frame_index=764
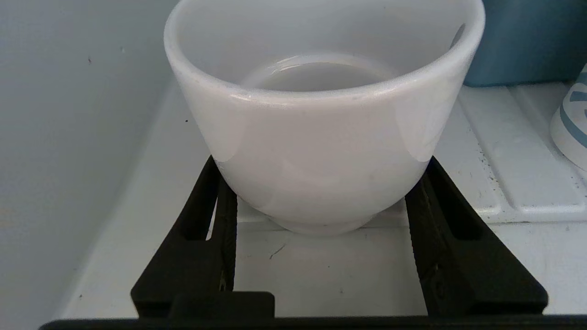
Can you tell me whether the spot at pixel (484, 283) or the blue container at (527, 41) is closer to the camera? spot at pixel (484, 283)
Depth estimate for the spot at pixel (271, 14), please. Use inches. 4.4
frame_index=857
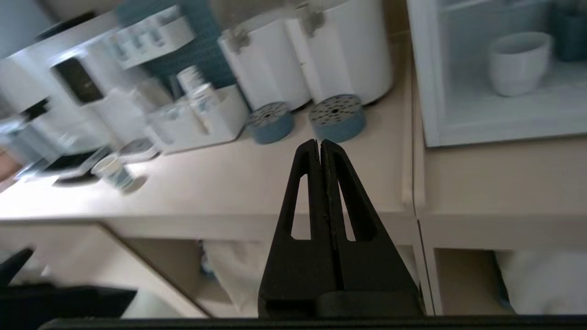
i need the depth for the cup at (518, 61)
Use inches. 16.9
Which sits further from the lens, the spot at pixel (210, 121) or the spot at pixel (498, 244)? spot at pixel (210, 121)
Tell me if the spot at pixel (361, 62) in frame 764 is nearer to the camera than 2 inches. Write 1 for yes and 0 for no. 0
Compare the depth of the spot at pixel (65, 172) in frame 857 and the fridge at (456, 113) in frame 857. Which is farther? spot at pixel (65, 172) in frame 857
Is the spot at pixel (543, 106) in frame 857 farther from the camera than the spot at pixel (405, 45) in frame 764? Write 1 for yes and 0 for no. 1
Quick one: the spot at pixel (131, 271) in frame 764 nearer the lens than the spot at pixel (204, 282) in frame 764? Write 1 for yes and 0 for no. 0
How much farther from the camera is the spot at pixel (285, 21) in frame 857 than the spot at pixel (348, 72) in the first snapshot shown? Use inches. 21.4
